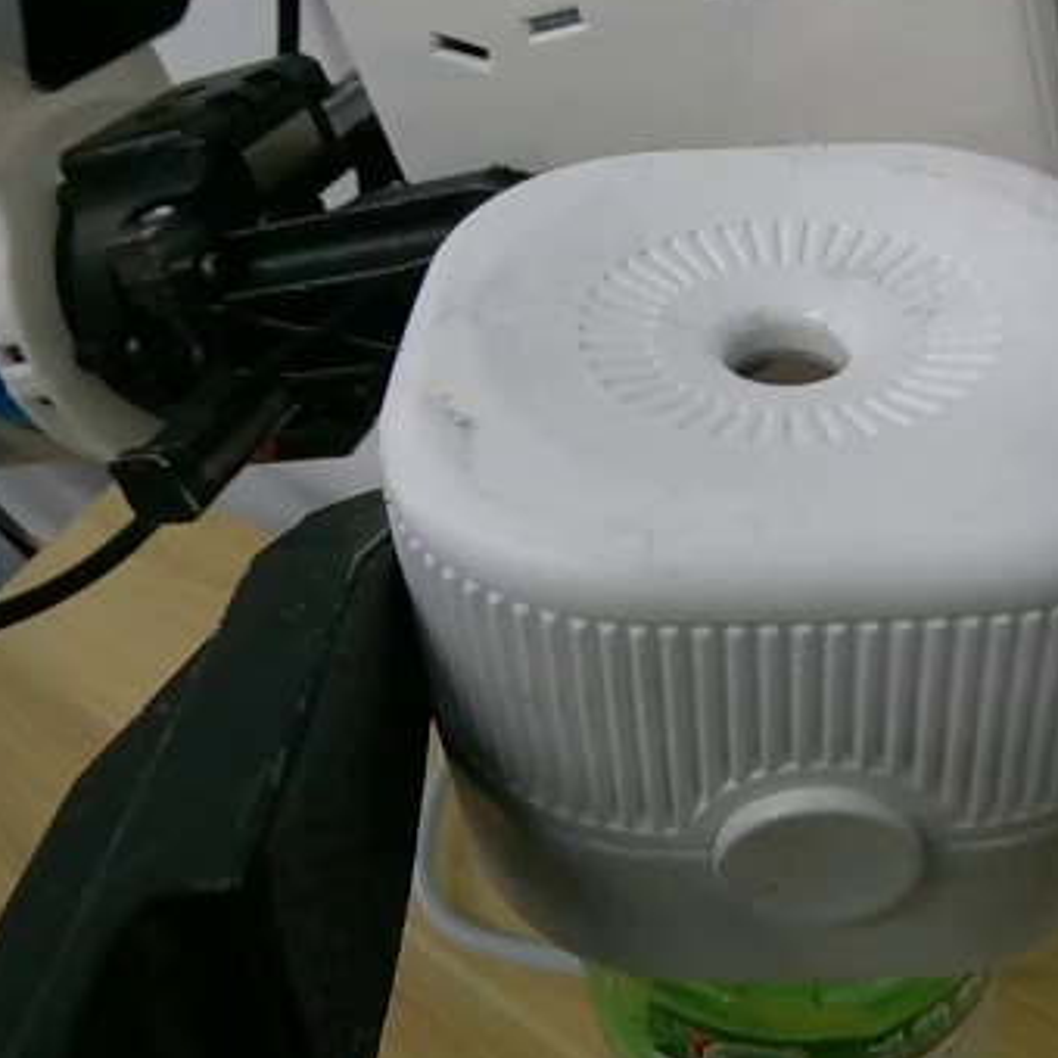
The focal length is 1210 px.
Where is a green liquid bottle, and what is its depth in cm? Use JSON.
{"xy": [791, 1047], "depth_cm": 9.2}
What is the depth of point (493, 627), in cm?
7.2
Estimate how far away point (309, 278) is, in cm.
16.3
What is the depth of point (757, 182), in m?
0.104
